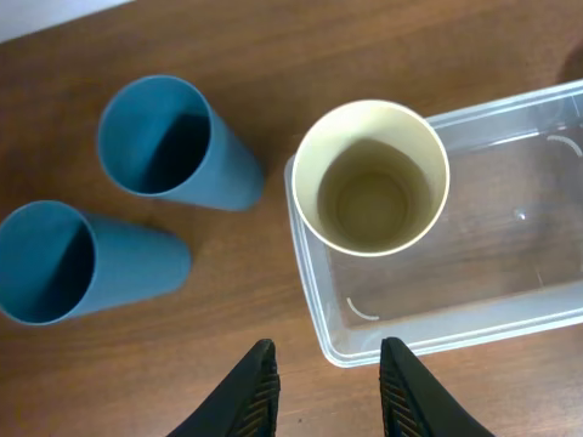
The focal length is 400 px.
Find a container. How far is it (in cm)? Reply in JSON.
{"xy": [572, 240], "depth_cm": 39.9}
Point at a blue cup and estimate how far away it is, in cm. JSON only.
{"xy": [79, 262], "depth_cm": 36.9}
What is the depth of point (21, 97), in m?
0.50
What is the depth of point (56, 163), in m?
0.48
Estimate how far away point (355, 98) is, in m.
0.44
